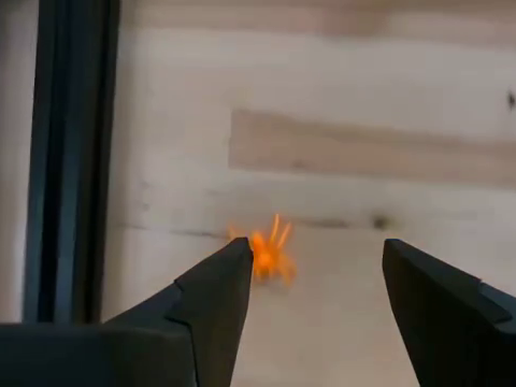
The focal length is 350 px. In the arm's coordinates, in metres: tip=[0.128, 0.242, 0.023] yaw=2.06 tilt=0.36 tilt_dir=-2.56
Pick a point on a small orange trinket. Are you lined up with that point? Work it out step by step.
Small orange trinket: at (270, 249)
Going straight down, the gripper lands at: (318, 244)
Gap right in the picture ≈ -0.019 m
Gap up in the picture ≈ -0.002 m
Picture right, in the arm's axes = (cos(yaw), sin(yaw)) = (cos(2.06), sin(2.06)) = (-0.470, 0.883)
Picture up, in the arm's axes = (-sin(yaw), cos(yaw)) = (-0.883, -0.470)
Move = gap right * picture right + gap up * picture up = -0.019 * (-0.470, 0.883) + (-0.002) * (-0.883, -0.470) = (0.011, -0.016) m
Goal = tip + move = (0.128, 0.242) + (0.011, -0.016) = (0.139, 0.226) m
Distance to move = sqrt(0.011^2 + (-0.016)^2) = 0.019 m
Lined up (within 0.02 m)? 0.019 < 0.02, so yes
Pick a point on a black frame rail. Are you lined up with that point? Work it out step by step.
Black frame rail: at (71, 161)
Going straight down, the gripper lands at: (318, 244)
Gap right in the picture ≈ -0.090 m
Gap up in the picture ≈ 0.032 m
Picture right, in the arm's axes = (cos(yaw), sin(yaw)) = (cos(2.06), sin(2.06)) = (-0.470, 0.883)
Picture up, in the arm's axes = (-sin(yaw), cos(yaw)) = (-0.883, -0.470)
Move = gap right * picture right + gap up * picture up = -0.090 * (-0.470, 0.883) + 0.032 * (-0.883, -0.470) = (0.014, -0.095) m
Goal = tip + move = (0.128, 0.242) + (0.014, -0.095) = (0.142, 0.147) m
Distance to move = sqrt(0.014^2 + (-0.095)^2) = 0.096 m
Lined up (within 0.02 m)? 0.096 >= 0.02, so no
